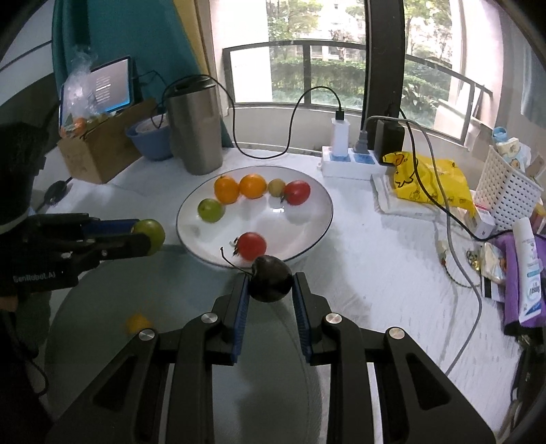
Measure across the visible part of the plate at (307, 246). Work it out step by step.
Physical span ≈ 17.5 cm
Opposite edges: (175, 227), (332, 204)
Span in the image = √((332 − 175)² + (227 − 204)²) = 159 px
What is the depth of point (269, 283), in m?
0.11
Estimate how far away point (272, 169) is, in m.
0.29
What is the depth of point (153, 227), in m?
0.15
